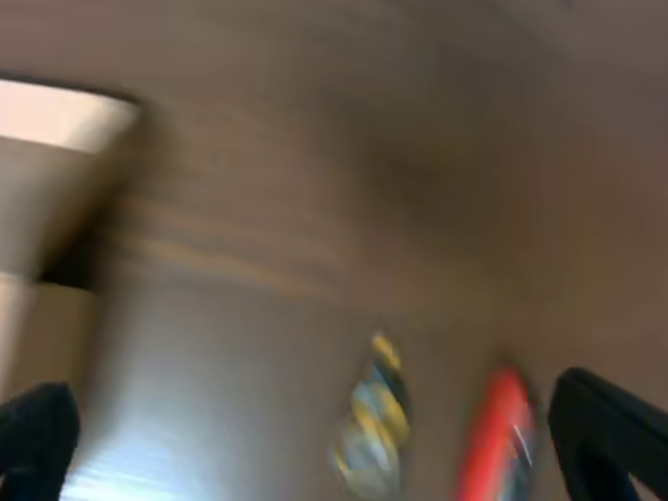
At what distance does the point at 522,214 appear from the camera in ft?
1.124

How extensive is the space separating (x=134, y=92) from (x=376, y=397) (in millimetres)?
273

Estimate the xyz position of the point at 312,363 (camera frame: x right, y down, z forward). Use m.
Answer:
(-0.015, 0.077, 0.309)

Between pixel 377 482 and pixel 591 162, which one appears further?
pixel 591 162

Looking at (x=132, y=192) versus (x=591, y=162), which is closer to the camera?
(x=132, y=192)

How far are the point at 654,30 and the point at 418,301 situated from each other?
0.947 ft

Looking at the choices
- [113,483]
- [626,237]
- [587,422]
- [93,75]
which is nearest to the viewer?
[587,422]

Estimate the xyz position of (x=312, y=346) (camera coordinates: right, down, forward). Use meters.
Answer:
(-0.015, 0.065, 0.311)

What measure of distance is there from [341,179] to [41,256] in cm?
21.3

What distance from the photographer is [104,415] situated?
0.941ft

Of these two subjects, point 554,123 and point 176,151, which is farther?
point 554,123

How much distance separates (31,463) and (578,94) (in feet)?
1.322

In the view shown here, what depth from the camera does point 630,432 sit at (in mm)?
72

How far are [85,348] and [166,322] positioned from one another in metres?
0.056

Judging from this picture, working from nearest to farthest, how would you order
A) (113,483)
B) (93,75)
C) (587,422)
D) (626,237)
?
(587,422), (113,483), (93,75), (626,237)

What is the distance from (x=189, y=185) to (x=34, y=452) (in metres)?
0.257

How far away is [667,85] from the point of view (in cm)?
37.1

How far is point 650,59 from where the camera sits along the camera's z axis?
0.372 meters

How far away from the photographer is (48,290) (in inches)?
9.45

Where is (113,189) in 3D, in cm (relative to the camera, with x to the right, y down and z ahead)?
(-15.3, -4.2, 30.5)

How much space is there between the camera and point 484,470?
0.304 metres

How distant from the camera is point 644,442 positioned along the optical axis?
70mm

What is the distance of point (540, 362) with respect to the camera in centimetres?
33.1
